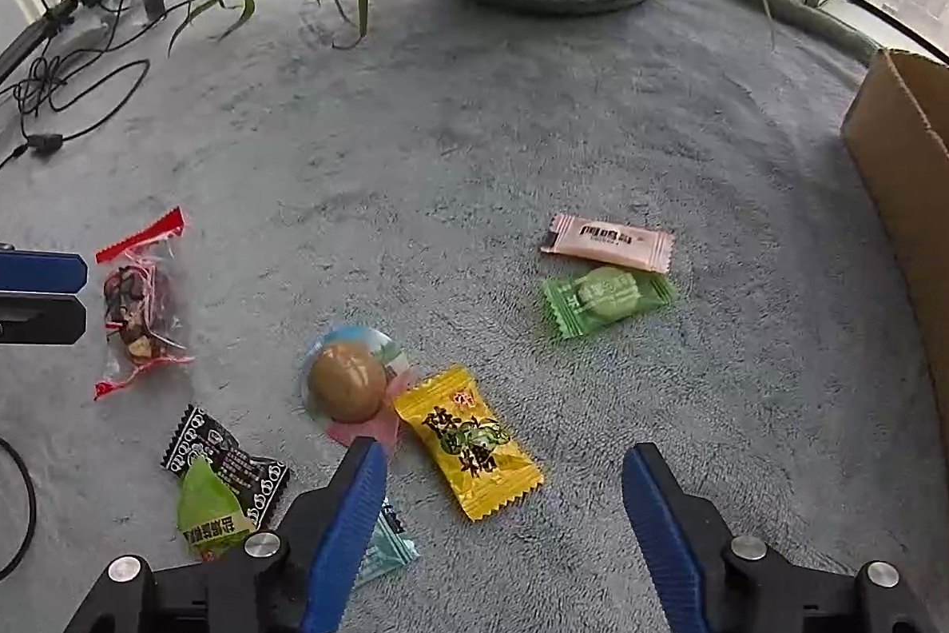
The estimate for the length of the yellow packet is 0.05 metres.
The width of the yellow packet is 0.02 metres.
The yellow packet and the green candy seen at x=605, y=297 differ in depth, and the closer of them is the yellow packet.
